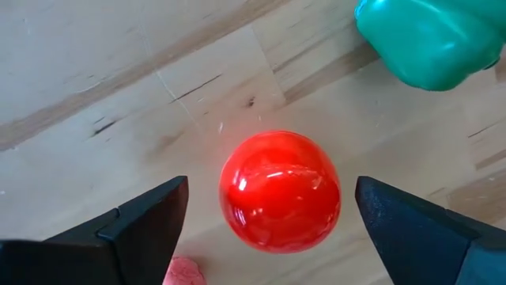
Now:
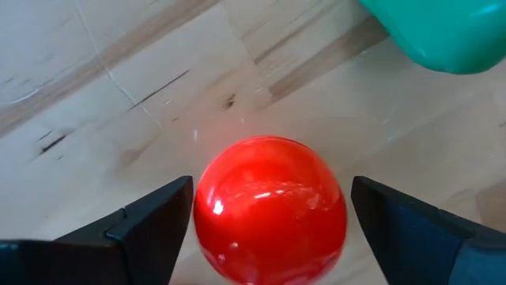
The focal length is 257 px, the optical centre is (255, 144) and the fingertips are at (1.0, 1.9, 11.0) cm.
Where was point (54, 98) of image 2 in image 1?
[111, 90]
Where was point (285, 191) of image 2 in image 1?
[294, 172]
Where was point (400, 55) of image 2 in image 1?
[389, 73]
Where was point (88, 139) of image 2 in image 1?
[133, 125]
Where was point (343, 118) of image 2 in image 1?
[342, 121]
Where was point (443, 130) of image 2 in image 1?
[422, 137]
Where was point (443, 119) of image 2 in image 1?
[423, 128]
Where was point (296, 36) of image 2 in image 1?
[307, 53]
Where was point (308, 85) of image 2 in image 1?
[315, 92]
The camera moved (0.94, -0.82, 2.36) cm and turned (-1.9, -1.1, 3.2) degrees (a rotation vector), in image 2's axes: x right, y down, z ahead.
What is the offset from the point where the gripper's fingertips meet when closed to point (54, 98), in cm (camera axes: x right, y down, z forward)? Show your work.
Same point in image 1: (111, 90)
Lens distortion: small
With the camera's turn undone = (111, 90) rotated by (1.9, 1.1, -3.2) degrees = (113, 90)
Shift in x = 113 − 54 = 59 px
Pixels from centre = 113 − 255 = -142 px
Depth = (focal length × move right − pixels from centre × move ahead) / shift = (257 × 0.94 − (-142) × 2.36) / 59 = (241.58 − (-335.12)) / 59 = 576.7 / 59 = 9.8 cm
Right of the camera = (x − centre x) × depth / focal length = (54 − 255) × 9.8 / 257 = -7.7 cm
Down from the camera = (y − centre y) × depth / focal length = (98 − 144) × 9.8 / 257 = -1.8 cm
From the fingertips = (right, down, depth) − fingertips = (-7.7, -1.8, 9.8) − (1.0, 1.9, 11.0) = (-8.7, -3.7, -1.2) cm
Would closing now pinch that exact spot? no
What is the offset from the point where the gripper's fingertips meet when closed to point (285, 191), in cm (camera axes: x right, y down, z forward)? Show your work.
Same point in image 1: (294, 172)
Lens distortion: small
With the camera's turn undone = (294, 172) rotated by (1.9, 1.1, -3.2) degrees = (300, 161)
Shift in y = 161 − 191 = -30 px
Pixels from centre = 161 − 144 = 17 px
Depth = (focal length × move down − pixels from centre × move ahead) / shift = (257 × (-0.82) − 17 × 2.36) / (-30) = (-210.74 − 40.12) / (-30) = -250.86 / (-30) = 8.4 cm
Right of the camera = (x − centre x) × depth / focal length = (285 − 255) × 8.4 / 257 = 1.0 cm
Down from the camera = (y − centre y) × depth / focal length = (191 − 144) × 8.4 / 257 = 1.5 cm
From the fingertips = (right, down, depth) − fingertips = (1.0, 1.5, 8.4) − (1.0, 1.9, 11.0) = (0.0, -0.4, -2.6) cm
Would closing now pinch that exact spot? maybe
